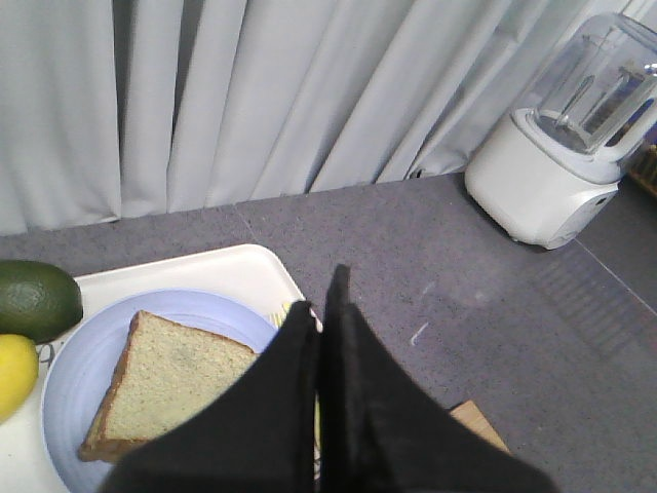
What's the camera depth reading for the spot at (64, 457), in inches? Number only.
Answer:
14.6
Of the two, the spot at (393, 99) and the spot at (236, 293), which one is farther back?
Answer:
spot at (393, 99)
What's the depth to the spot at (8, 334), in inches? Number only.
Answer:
15.3
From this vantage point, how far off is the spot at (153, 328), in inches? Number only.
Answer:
16.7
